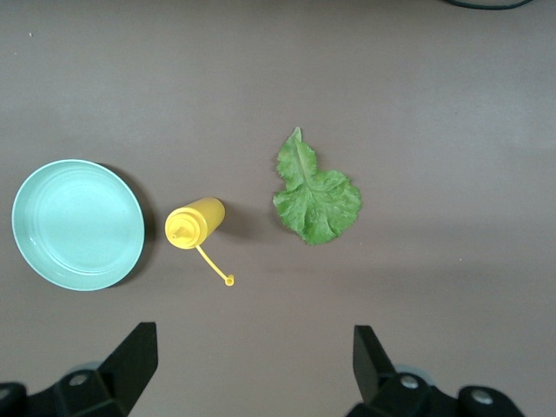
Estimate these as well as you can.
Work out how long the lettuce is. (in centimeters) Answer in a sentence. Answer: The estimate for the length of the lettuce is 14.4 cm.
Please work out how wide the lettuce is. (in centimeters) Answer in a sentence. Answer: In reality, the lettuce is 10.0 cm wide.
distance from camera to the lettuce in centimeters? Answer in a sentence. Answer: Relative to the camera, the lettuce sits at a depth of 49.6 cm.
